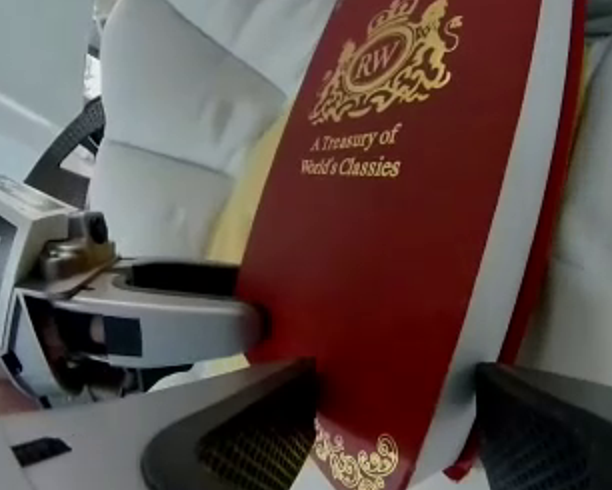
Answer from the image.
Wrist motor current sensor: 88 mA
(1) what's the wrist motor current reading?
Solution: The wrist motor current is 88 mA.
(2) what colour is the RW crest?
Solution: Gold
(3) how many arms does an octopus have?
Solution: An octopus has eight arms.
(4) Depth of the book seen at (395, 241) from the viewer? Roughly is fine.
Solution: Maybe 10 cm.
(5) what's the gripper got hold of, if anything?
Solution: A dark red book
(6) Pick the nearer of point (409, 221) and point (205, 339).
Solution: The nearer one is point (409, 221).
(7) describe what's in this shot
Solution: A dark red book with gold decoration and the title "A Treasury of World's Classies" is between gripper fingers, with white padded material and something yellow behind it.
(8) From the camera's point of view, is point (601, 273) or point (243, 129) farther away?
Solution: Point (243, 129) is deeper.
